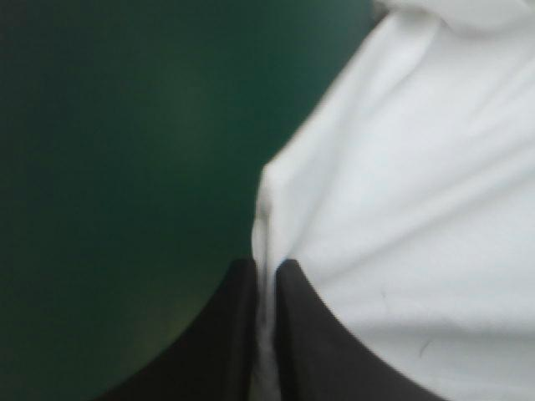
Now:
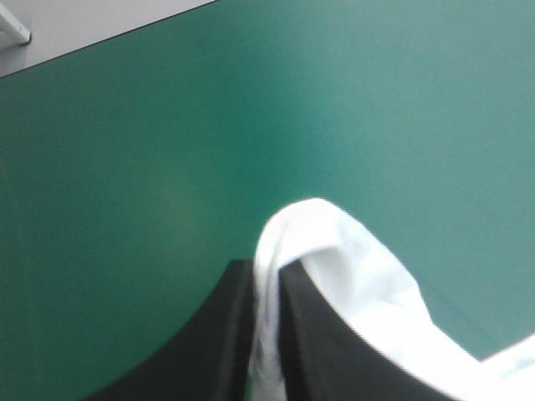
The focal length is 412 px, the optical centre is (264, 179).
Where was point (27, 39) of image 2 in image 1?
out of view
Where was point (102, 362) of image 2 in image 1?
[201, 78]
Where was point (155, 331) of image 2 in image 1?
[235, 63]
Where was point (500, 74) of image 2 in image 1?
out of view
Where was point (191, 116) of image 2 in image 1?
out of view
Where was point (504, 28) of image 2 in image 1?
out of view
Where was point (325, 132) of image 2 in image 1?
out of view
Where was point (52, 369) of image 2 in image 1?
[168, 81]
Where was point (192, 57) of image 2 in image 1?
out of view
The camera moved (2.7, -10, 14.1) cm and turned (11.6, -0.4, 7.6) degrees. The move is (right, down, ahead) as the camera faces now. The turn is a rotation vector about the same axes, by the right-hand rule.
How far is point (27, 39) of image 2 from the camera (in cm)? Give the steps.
Same point in image 1: out of view, so can't triangulate
Depth ≈ 36.3 cm
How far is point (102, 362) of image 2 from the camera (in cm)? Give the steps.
Same point in image 1: (201, 78)
Lens distortion: small
With the camera's turn undone = (201, 78) rotated by (-11.6, 0.4, -7.6) degrees = (199, 172)
Parallax in y = 172 - 362 = -190 px
Pixels from centre = 172 - 179 = -7 px
Depth = (focal length * move down - pixels from centre * move ahead) / parallax = (412 * (-10) - (-7) * 14.1) / (-190) = (-4120 - (-98.7)) / (-190) = -4021.3 / (-190) = 21.2 cm
